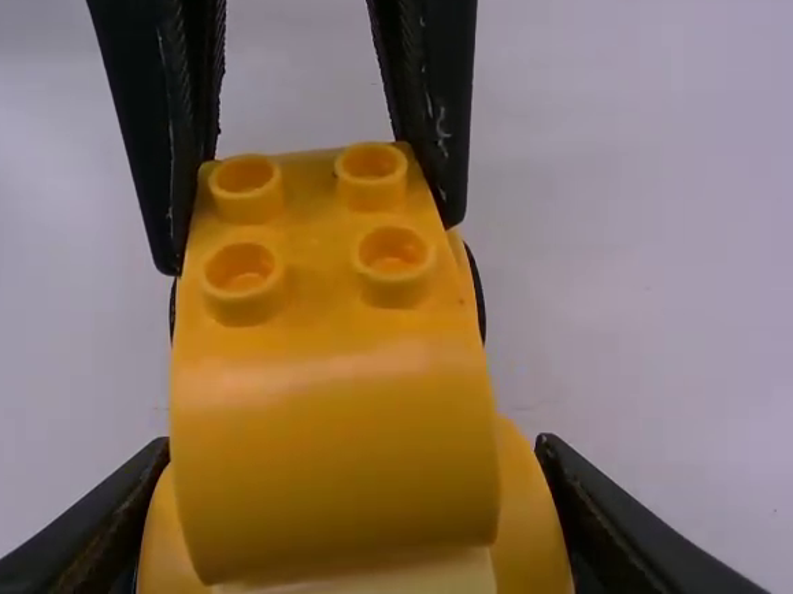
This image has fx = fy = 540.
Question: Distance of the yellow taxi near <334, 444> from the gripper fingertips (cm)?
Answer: 4.2

